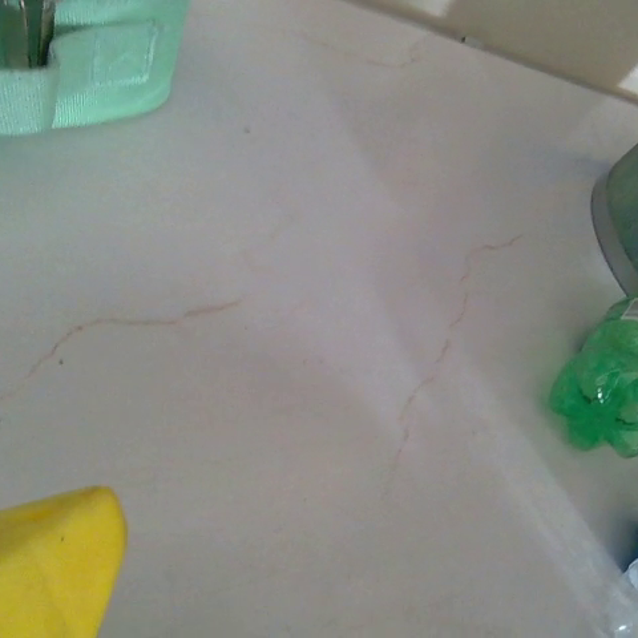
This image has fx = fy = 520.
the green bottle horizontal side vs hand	right
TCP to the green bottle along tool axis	170 millimeters
